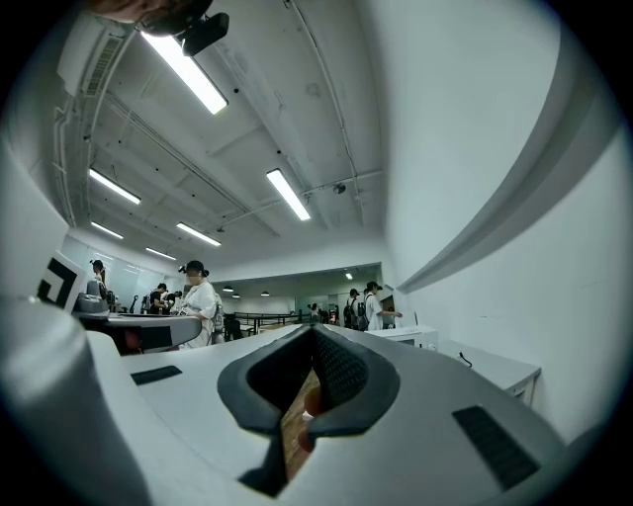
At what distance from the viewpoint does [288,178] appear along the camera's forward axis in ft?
8.207

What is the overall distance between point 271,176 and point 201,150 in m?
1.369

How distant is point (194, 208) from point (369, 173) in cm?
409.5

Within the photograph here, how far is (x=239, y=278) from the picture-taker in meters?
4.307

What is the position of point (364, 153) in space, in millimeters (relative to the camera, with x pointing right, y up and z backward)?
(693, 1356, -1840)

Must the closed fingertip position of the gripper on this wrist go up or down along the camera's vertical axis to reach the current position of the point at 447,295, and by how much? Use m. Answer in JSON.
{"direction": "down", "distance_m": 0.359}

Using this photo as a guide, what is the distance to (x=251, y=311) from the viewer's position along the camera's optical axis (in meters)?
5.350

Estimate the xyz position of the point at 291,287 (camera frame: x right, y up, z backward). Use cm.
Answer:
(-87.3, -136.2, -535.1)

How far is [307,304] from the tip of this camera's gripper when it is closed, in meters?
5.479

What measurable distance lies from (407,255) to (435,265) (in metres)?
0.450

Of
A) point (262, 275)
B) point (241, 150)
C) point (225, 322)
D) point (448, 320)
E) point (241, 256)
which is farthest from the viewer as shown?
point (241, 256)

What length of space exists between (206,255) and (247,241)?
7.786 ft

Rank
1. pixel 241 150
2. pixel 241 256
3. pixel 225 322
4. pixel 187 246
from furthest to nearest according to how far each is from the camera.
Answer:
pixel 187 246, pixel 241 256, pixel 225 322, pixel 241 150

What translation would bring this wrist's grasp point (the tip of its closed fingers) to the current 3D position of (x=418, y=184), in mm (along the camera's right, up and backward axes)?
(839, 581, -899)

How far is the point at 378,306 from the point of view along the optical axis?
86.44 inches

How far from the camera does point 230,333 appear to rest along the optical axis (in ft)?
9.481

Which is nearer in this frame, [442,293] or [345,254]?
[442,293]

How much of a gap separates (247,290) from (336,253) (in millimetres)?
4243

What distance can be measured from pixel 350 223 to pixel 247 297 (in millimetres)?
4863

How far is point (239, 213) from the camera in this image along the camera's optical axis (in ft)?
11.741

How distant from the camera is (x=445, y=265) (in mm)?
1056

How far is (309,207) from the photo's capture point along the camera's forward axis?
3.116 metres

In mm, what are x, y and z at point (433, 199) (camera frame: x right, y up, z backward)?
(813, 349, -842)

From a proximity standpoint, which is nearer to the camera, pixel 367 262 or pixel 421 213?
pixel 421 213

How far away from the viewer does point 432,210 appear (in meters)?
0.888

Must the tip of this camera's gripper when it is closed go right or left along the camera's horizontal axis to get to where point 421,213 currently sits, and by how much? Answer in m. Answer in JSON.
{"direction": "right", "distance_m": 0.906}

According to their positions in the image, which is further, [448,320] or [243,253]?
[243,253]
